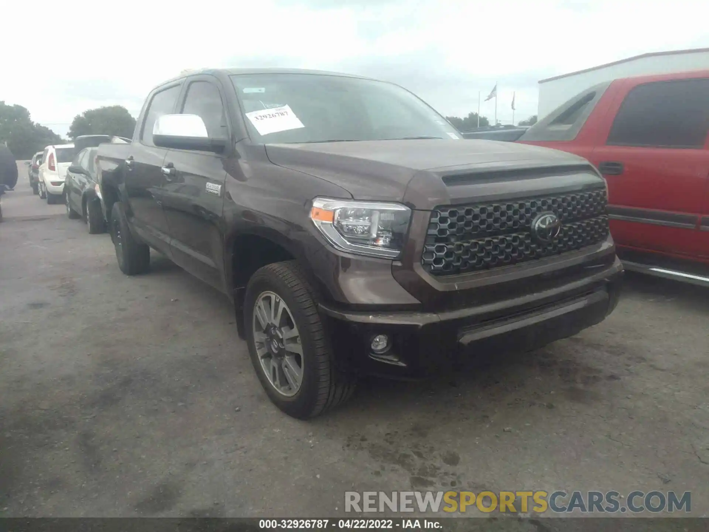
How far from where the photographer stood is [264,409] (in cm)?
300

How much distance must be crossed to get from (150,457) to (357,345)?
1120mm

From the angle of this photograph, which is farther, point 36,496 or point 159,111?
point 159,111

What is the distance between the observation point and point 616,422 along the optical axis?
2748 mm

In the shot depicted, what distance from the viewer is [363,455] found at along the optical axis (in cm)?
256

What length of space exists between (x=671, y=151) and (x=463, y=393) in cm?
246

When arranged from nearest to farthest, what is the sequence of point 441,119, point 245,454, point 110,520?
point 110,520
point 245,454
point 441,119

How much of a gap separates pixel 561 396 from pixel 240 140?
223cm

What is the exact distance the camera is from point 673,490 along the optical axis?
2252 millimetres

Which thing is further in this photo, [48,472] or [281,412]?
[281,412]

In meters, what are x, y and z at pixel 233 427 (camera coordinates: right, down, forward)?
(-0.61, 0.81, 2.82)

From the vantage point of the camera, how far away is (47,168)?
49.0 ft

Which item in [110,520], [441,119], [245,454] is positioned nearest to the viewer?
[110,520]

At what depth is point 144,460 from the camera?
8.40ft

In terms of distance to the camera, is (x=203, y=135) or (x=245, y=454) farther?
(x=203, y=135)

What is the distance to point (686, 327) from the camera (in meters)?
3.88

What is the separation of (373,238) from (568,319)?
42.0 inches

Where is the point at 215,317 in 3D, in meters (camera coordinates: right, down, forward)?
(-1.11, 0.41, 4.48)

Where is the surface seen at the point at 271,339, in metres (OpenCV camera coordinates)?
(-0.43, 0.38, 2.87)

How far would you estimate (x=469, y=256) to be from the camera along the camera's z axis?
239cm

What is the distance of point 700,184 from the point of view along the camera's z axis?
3.84 meters

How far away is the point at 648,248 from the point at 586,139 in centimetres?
102

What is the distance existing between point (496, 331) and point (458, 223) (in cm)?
50
